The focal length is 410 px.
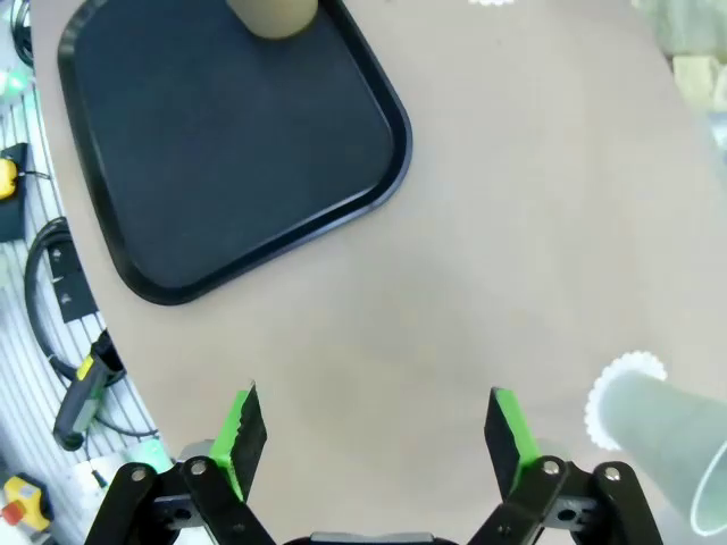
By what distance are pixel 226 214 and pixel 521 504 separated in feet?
0.95

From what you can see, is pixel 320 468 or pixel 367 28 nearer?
pixel 367 28

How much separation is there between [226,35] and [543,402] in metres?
0.42

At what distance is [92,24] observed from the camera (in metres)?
0.29

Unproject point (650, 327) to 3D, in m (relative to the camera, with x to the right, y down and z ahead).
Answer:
(0.261, 0.038, 0.312)

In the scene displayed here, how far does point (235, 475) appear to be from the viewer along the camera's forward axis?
10.4 centimetres

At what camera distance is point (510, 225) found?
0.31 m

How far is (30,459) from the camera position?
503 millimetres

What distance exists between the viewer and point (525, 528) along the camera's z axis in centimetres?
6.9

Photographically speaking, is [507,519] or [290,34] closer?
[507,519]

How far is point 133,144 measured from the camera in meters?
0.30

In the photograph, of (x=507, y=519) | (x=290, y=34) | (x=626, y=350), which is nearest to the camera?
(x=507, y=519)

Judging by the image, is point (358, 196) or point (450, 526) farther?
point (450, 526)

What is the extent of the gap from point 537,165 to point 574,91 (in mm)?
81

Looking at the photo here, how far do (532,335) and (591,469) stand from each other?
15.9 cm

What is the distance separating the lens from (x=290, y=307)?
1.036 ft

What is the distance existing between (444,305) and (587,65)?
0.25m

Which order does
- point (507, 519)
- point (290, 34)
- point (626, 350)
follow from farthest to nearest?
point (626, 350)
point (290, 34)
point (507, 519)

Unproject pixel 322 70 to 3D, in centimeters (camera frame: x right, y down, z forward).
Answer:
(-3.4, -17.0, 29.4)

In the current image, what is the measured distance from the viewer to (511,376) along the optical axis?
318 millimetres

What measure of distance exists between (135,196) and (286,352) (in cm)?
18.6

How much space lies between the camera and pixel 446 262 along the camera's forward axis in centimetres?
31.0

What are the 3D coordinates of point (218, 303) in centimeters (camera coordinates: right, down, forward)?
(-11.8, 1.5, 31.7)
